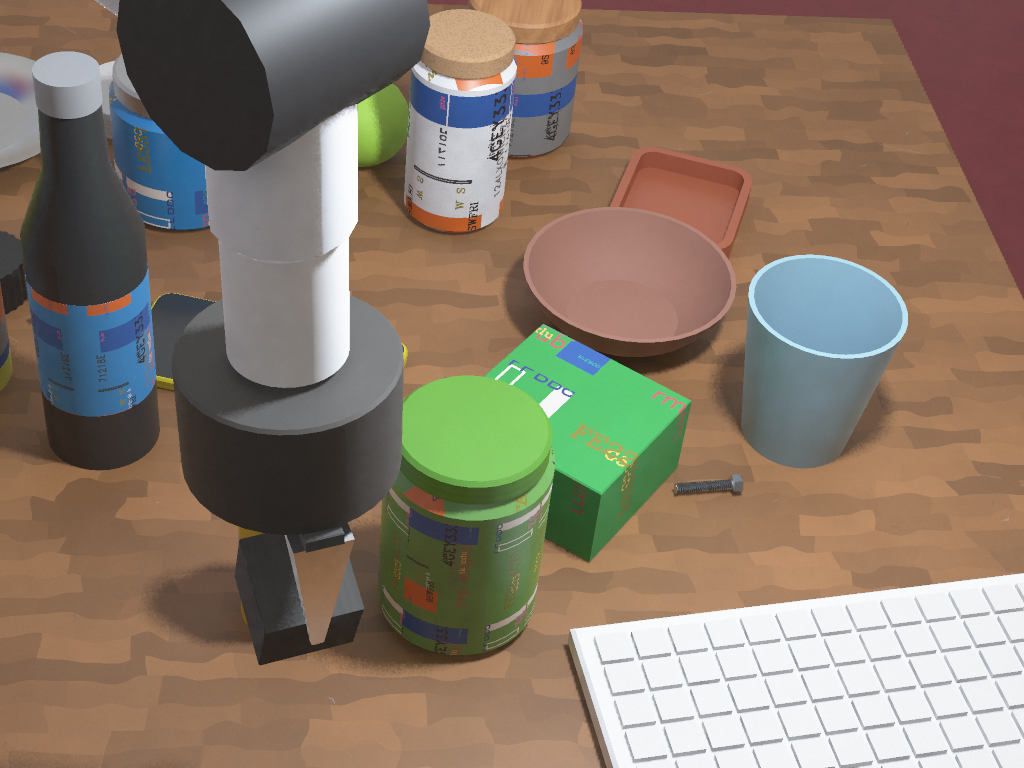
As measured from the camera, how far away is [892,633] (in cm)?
85.5

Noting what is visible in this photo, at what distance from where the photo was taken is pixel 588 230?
3.465 ft

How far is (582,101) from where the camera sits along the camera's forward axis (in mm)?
1213

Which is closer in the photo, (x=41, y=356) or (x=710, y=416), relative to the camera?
(x=41, y=356)

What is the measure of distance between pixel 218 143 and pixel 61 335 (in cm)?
37.4

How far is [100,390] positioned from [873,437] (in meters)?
0.434

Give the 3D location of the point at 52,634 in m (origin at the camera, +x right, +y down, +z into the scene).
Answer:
(-0.223, 0.122, 0.827)

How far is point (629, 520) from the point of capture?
0.916 m

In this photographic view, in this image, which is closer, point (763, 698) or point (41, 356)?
point (763, 698)

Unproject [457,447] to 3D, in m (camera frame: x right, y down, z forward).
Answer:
(-0.025, 0.029, 0.771)

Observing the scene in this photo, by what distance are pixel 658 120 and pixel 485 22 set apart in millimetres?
214

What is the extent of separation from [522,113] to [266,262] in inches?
23.61

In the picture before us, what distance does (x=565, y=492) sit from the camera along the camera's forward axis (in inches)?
34.30

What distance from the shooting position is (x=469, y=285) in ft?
3.446

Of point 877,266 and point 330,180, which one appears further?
point 877,266

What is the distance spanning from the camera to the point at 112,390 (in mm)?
874

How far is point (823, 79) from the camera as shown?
1.263 meters
